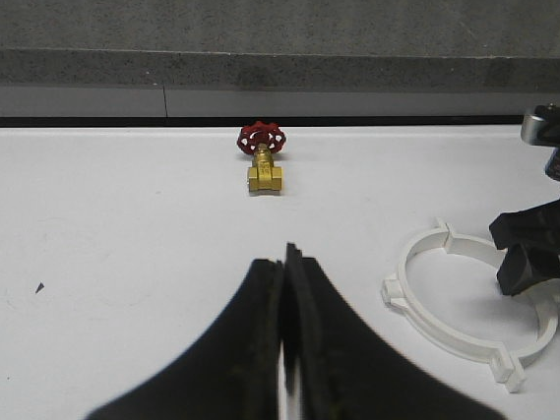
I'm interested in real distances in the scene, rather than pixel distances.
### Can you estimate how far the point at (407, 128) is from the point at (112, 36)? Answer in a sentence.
Measured point to point, the point at (112, 36) and the point at (407, 128) are 0.359 meters apart.

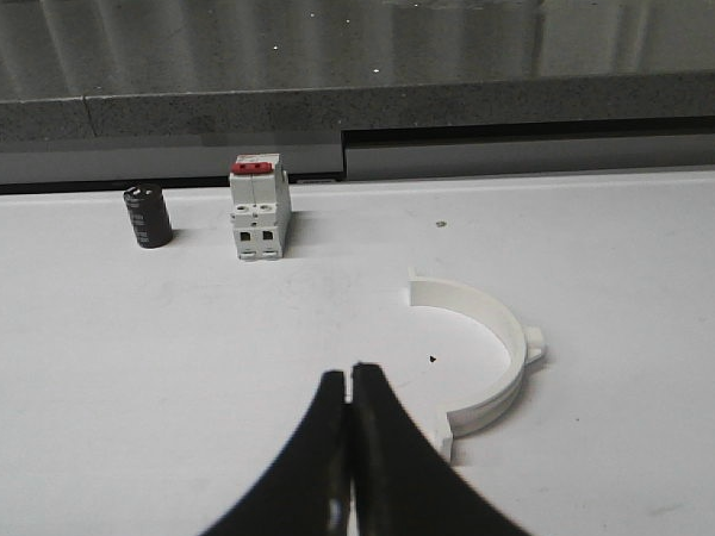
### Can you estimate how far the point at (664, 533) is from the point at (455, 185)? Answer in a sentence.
Measured point to point, the point at (455, 185) and the point at (664, 533) are 0.354 meters apart.

